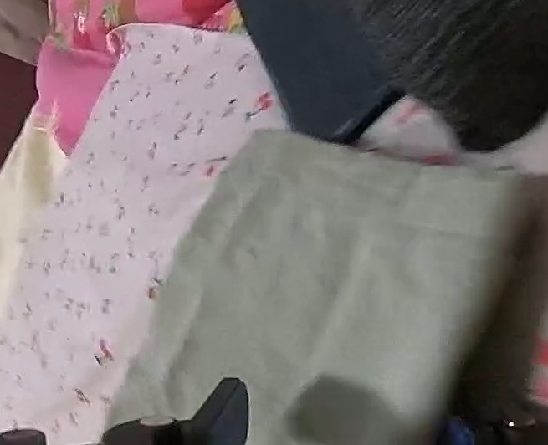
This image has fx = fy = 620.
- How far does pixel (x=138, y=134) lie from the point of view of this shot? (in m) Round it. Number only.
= 0.45
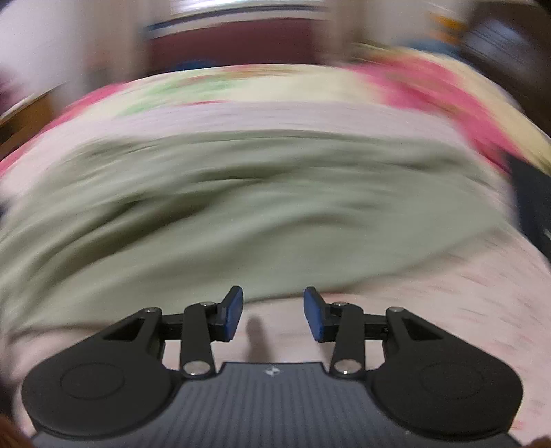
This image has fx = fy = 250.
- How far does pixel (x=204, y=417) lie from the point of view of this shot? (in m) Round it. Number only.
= 0.04
